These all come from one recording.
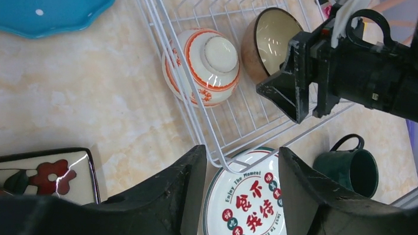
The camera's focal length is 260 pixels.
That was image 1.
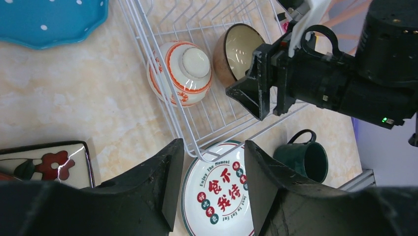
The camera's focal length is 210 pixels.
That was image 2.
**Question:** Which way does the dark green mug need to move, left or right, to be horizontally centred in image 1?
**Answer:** left

